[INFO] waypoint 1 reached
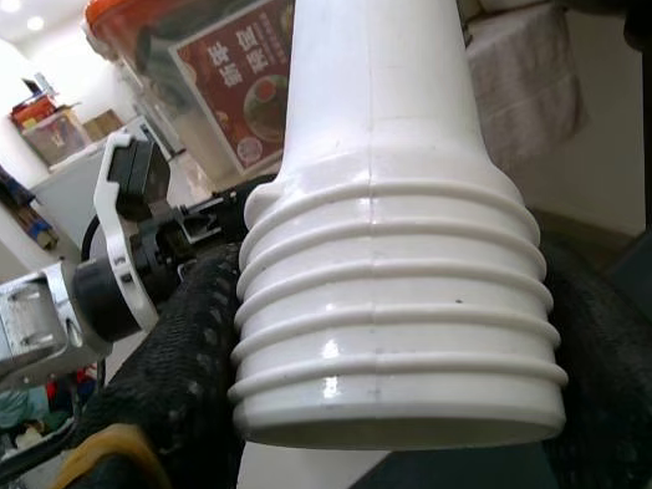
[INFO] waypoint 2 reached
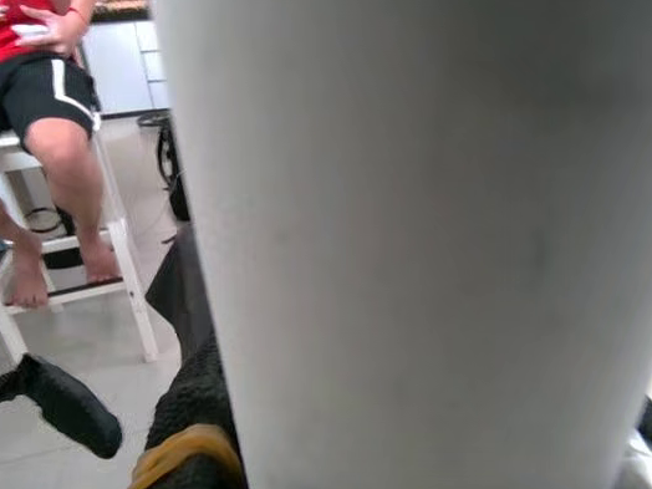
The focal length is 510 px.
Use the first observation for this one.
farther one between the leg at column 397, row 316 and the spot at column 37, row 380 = spot at column 37, row 380
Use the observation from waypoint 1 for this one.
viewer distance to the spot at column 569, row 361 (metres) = 0.068
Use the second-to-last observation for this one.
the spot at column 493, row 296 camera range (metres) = 0.062
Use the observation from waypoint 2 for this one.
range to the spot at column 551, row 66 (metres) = 0.043
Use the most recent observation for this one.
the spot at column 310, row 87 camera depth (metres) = 0.047
